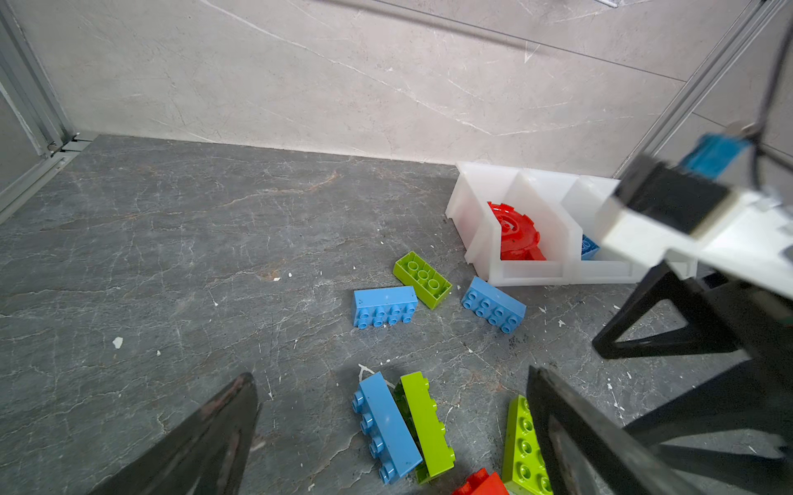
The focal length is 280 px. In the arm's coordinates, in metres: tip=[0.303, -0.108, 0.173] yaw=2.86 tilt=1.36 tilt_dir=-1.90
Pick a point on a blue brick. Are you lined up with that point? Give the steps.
Blue brick: pixel (392, 447)
Spot straight below the gripper: below the picture
Gap right in the picture ~ 0.023 m
Gap up in the picture ~ 0.022 m
Picture right, in the arm's axes = (cos(yaw), sin(yaw)) = (cos(2.86), sin(2.86)) = (-0.961, 0.278)
Picture up, in the arm's axes = (-sin(yaw), cos(yaw)) = (-0.278, -0.961)
Move = gap right * picture right + gap up * picture up = 0.023 * (-0.961, 0.278) + 0.022 * (-0.278, -0.961) = (-0.028, -0.015) m
Goal = tip + move = (0.303, -0.108) + (-0.028, -0.015) = (0.275, -0.123) m
Length of the move = sqrt((-0.028)**2 + (-0.015)**2) = 0.032 m
Lined up (within 0.02 m)? 0.032 >= 0.02, so no
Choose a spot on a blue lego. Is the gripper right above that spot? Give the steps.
Blue lego: pixel (494, 306)
Spot straight below the gripper: below the picture
Gap right in the picture ~ 0.140 m
Gap up in the picture ~ 0.152 m
Picture right, in the arm's axes = (cos(yaw), sin(yaw)) = (cos(2.86), sin(2.86)) = (-0.961, 0.278)
Picture up, in the arm's axes = (-sin(yaw), cos(yaw)) = (-0.278, -0.961)
Move = gap right * picture right + gap up * picture up = 0.140 * (-0.961, 0.278) + 0.152 * (-0.278, -0.961) = (-0.177, -0.107) m
Goal = tip + move = (0.303, -0.108) + (-0.177, -0.107) = (0.126, -0.215) m
Length of the move = sqrt((-0.177)**2 + (-0.107)**2) = 0.207 m
Lined up (within 0.02 m)? 0.207 >= 0.02, so no
